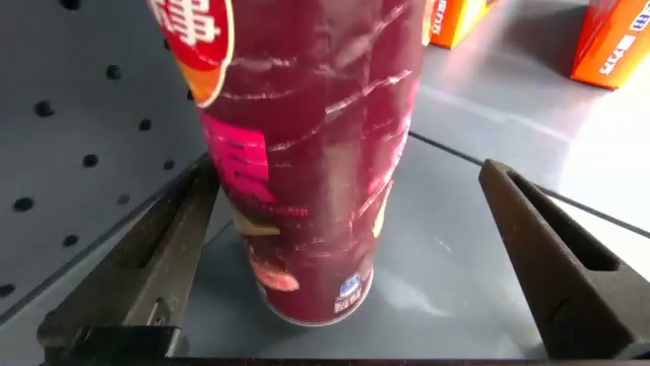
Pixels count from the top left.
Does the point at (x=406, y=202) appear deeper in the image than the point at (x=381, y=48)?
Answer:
Yes.
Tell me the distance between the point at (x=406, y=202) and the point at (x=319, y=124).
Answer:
6.6 in.
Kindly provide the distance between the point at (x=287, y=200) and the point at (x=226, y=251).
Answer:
5.2 in.
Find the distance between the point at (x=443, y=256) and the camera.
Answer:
8.0 in.
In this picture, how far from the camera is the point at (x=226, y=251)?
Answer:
8.2 in.
